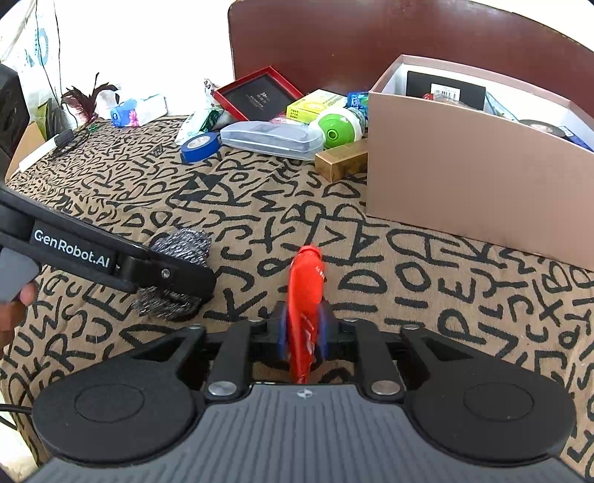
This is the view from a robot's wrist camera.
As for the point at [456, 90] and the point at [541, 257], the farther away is the point at [456, 90].
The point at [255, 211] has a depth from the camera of 265 millimetres.
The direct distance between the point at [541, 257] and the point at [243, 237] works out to 291 millimetres.
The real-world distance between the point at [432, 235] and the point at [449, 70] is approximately 293 millimetres.
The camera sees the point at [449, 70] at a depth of 324 millimetres.
